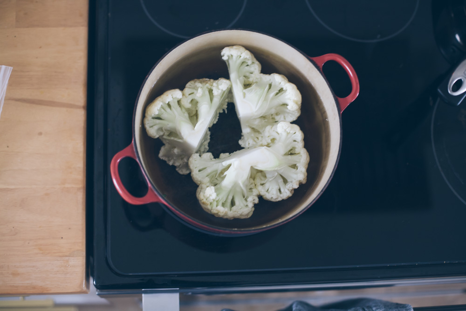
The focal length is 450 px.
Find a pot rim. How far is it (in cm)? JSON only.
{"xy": [215, 228], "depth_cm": 53.5}
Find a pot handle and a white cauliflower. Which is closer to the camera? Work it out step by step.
Pot handle: pixel (119, 184), depth ≈ 54.4 cm
White cauliflower: pixel (251, 173), depth ≈ 60.9 cm
Compare the depths: 54.4 < 60.9
Closer to the camera: pot handle
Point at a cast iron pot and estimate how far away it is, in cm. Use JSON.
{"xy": [215, 67], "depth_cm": 63.9}
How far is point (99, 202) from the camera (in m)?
0.598
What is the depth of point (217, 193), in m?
0.587
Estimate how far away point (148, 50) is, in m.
0.641
